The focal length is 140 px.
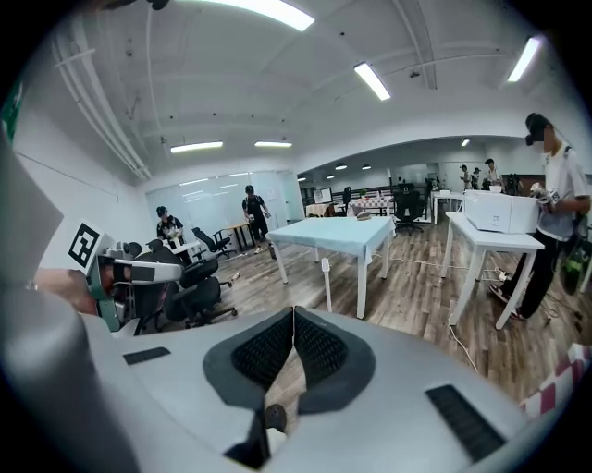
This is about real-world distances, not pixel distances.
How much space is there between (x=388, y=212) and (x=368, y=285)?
6.814 feet

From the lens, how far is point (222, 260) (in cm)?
326.4

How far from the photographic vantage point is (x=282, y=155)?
511.5 centimetres

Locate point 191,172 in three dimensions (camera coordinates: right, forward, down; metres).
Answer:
(-2.975, 3.262, -1.945)

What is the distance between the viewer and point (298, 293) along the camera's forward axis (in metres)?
1.637

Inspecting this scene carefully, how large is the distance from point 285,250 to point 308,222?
1417 mm

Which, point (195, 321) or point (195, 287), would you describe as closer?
point (195, 287)

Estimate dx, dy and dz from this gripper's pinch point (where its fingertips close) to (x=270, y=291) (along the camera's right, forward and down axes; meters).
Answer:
(-0.317, 1.664, 0.638)

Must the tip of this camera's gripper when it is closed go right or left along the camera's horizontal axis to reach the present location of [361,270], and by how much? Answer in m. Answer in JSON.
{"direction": "right", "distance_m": 0.488}

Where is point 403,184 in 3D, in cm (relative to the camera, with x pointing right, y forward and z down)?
(207.0, 216.2, -105.3)

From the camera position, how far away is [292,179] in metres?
5.660

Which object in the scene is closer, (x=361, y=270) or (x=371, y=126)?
(x=361, y=270)

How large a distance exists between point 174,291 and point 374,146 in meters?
4.966

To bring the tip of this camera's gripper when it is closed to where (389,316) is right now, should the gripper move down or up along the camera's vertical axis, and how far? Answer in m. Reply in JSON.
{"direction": "down", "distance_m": 0.635}

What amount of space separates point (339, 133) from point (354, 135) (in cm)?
50.0

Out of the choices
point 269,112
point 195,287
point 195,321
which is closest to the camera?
point 195,287

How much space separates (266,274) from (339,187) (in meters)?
5.125

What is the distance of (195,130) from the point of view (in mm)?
2586

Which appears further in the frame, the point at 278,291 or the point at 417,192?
the point at 417,192

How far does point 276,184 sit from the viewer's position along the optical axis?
5.108 m

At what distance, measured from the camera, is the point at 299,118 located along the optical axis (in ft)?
12.024

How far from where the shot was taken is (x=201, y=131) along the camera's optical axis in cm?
272.4

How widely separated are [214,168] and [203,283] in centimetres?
381.2

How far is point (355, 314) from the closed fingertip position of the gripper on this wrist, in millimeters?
1352

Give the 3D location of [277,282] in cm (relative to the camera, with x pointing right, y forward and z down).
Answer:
(-24.6, 195.3, 61.8)

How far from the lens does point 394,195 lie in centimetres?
235.5

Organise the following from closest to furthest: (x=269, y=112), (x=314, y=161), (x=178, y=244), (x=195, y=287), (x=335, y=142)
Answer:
1. (x=195, y=287)
2. (x=178, y=244)
3. (x=269, y=112)
4. (x=335, y=142)
5. (x=314, y=161)
